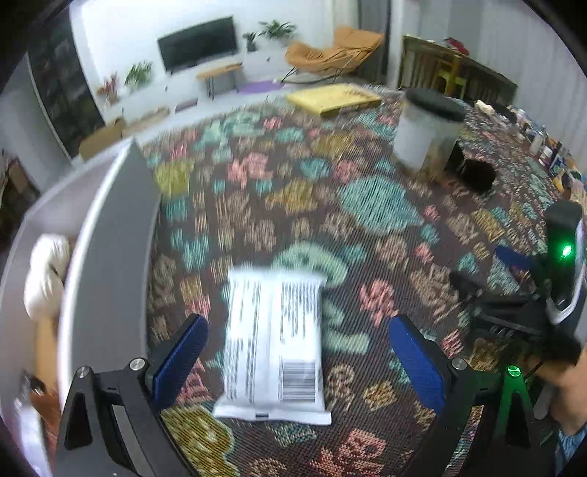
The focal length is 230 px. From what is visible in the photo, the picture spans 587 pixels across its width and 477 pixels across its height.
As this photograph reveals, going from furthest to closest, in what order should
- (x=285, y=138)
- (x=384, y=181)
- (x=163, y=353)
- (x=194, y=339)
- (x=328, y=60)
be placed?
(x=328, y=60), (x=285, y=138), (x=384, y=181), (x=194, y=339), (x=163, y=353)

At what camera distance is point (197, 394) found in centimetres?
15.3

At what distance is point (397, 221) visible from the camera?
238 mm

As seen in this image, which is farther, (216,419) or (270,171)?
(270,171)

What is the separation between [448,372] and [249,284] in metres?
0.16

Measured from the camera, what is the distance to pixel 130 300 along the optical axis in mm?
169

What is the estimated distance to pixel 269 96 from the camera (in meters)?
1.66

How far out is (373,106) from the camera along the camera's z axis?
403 millimetres

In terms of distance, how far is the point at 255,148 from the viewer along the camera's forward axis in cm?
32.9

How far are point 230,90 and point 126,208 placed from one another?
2.47 m

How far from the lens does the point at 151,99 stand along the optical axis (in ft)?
5.60

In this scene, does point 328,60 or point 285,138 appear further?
point 328,60

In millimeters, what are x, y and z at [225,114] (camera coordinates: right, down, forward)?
(-160, -306, 417)

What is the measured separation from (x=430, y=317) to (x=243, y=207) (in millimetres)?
235

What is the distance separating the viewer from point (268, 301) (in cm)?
17.4

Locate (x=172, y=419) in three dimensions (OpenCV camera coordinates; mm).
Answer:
(-111, 149, 137)

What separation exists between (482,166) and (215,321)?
41.1 centimetres

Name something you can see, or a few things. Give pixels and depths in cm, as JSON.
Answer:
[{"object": "white soft packet", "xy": [273, 345], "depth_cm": 15.5}, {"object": "grey bin", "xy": [110, 257], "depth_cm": 14.9}]
